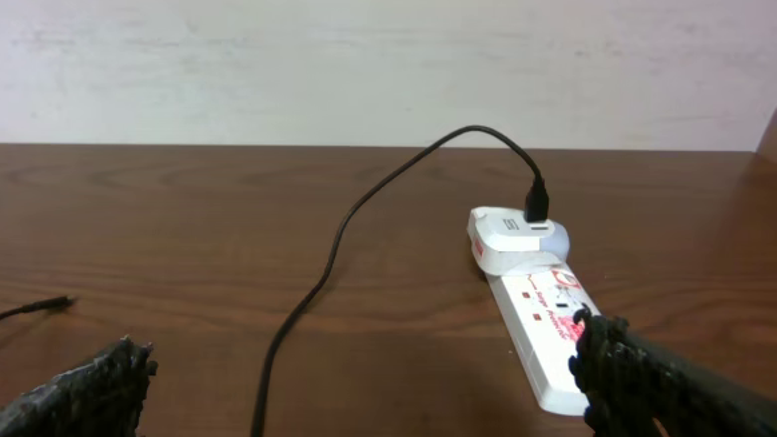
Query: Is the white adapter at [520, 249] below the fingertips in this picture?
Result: No.
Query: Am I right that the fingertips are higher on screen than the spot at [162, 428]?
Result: Yes.
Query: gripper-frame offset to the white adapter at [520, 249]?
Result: The gripper should go 5.1 inches to the right, 3.5 inches down and 8.4 inches forward.
